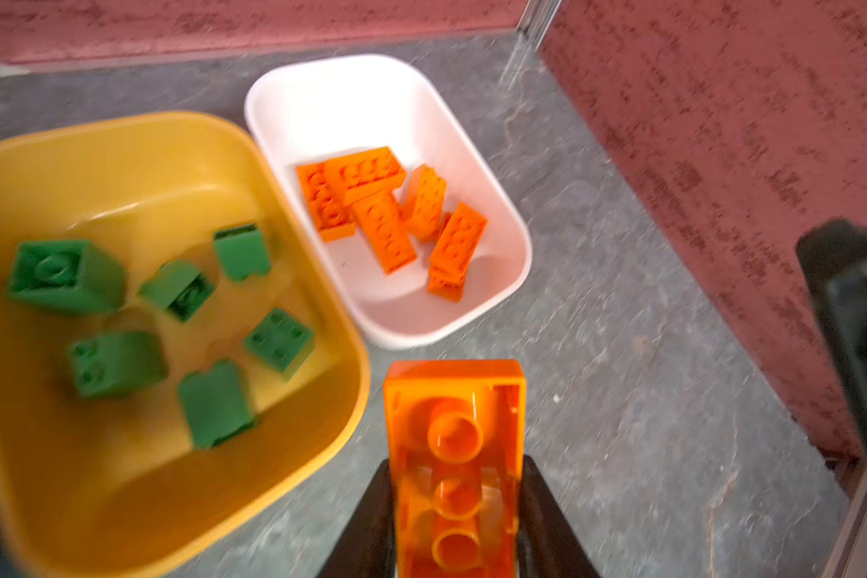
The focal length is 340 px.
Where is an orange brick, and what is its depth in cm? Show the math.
Pixel: (334, 220)
Edges: (306, 165), (342, 237)
Apparent size = sqrt((342 - 306)^2 + (237 - 165)^2) = 80 px
True size ≈ 6.9 cm
Distance = focal length * true size / apparent size = 340 * 6.9 / 80 = 29.3 cm
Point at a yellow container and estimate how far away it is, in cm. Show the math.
Pixel: (107, 497)
Edges: (123, 119), (198, 552)
Apparent size = sqrt((198 - 123)^2 + (552 - 119)^2) = 439 px
True size ≈ 24.7 cm
Distance = focal length * true size / apparent size = 340 * 24.7 / 439 = 19.1 cm
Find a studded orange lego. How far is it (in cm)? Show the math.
Pixel: (454, 404)
Edges: (391, 473), (521, 473)
Apparent size = 521 - 391 = 130 px
True size ≈ 3.0 cm
Distance = focal length * true size / apparent size = 340 * 3.0 / 130 = 7.8 cm
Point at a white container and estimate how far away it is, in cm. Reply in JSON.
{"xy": [327, 108], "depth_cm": 32.1}
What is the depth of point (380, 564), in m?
0.063
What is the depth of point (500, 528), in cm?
7.9
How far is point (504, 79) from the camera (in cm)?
46.8
